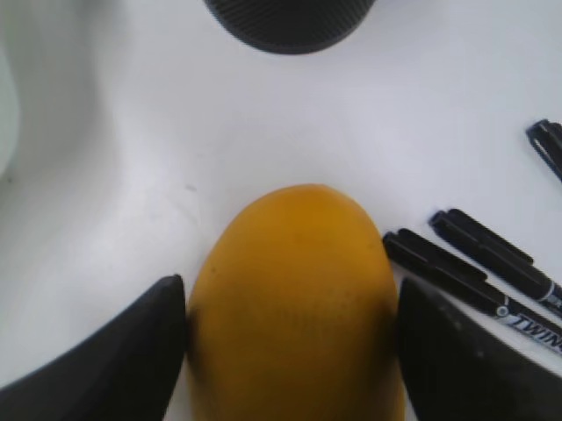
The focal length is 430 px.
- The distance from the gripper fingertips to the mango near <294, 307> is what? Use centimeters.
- about 1.9 centimeters
